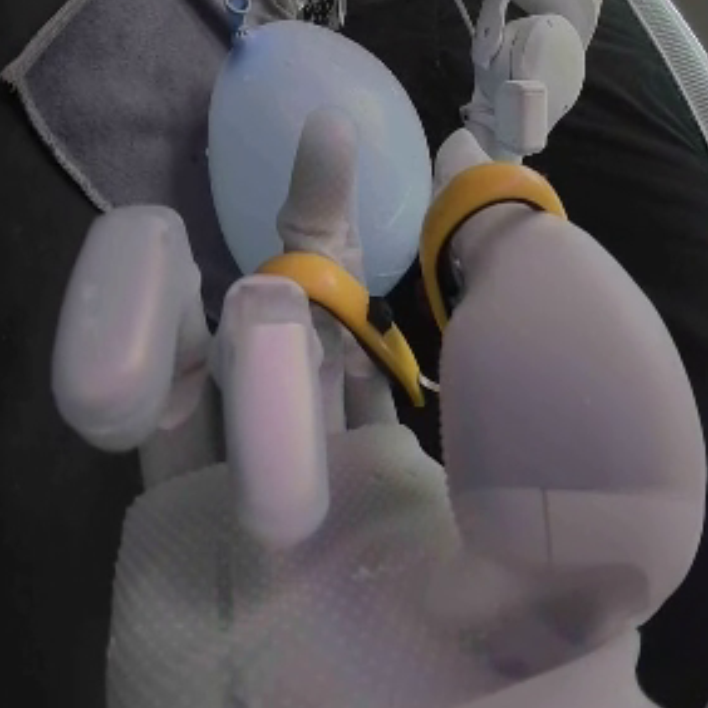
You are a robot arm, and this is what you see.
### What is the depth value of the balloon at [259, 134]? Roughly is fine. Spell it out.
One hundred sixty-six millimetres

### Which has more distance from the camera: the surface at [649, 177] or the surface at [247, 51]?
The surface at [649, 177]

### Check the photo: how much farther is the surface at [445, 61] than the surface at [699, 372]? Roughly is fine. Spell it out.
Two hundred seventy-two millimetres

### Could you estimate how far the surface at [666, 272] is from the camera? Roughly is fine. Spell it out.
Seven hundred seventy-one millimetres

